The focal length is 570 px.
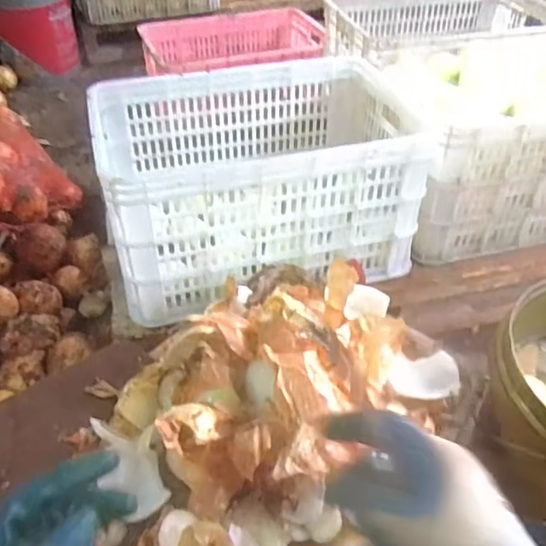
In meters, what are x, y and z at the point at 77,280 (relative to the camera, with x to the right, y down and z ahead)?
(-0.414, 0.016, 1.202)

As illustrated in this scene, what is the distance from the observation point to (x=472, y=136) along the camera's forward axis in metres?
0.928

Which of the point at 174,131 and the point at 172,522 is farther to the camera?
the point at 174,131

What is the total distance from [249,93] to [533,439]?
32.58 inches

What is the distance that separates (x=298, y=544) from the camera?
542 millimetres

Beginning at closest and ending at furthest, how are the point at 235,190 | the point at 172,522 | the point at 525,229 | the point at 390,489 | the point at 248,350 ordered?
the point at 390,489 → the point at 172,522 → the point at 248,350 → the point at 235,190 → the point at 525,229

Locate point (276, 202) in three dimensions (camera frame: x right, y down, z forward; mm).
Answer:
(5, -109, 877)

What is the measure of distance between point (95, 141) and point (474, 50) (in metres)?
0.804

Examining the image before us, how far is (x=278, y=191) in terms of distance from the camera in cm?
86.2

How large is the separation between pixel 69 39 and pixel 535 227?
5.816 feet

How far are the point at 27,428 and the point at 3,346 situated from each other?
43.6cm

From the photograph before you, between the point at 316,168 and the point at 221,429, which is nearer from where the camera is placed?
the point at 221,429

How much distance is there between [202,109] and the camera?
1132mm

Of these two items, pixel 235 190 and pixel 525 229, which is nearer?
pixel 235 190

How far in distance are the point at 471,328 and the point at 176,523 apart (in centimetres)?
82.1

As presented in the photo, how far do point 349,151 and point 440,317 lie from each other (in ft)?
1.597

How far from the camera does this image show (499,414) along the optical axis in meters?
0.678

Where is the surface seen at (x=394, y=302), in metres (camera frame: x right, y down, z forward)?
(0.230, 0.056, 1.076)

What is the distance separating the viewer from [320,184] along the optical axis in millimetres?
876

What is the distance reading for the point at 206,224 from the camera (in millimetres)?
869

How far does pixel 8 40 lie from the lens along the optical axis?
199.6 cm

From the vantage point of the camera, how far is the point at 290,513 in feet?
1.806

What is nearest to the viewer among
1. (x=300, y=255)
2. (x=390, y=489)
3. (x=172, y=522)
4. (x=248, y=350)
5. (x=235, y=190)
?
(x=390, y=489)
